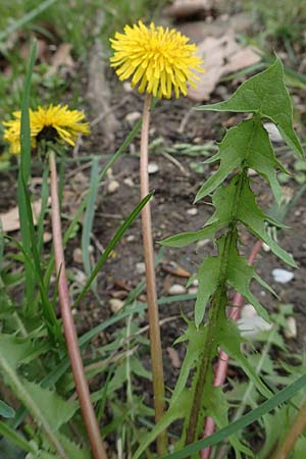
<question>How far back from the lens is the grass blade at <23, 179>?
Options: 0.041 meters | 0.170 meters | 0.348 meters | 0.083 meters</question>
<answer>0.348 meters</answer>
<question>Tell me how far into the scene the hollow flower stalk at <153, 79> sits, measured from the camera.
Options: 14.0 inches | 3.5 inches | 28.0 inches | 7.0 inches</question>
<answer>14.0 inches</answer>
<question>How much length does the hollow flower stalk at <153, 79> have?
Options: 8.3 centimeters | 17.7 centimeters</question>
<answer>17.7 centimeters</answer>
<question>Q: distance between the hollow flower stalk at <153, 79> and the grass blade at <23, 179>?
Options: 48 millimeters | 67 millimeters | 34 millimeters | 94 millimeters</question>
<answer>67 millimeters</answer>
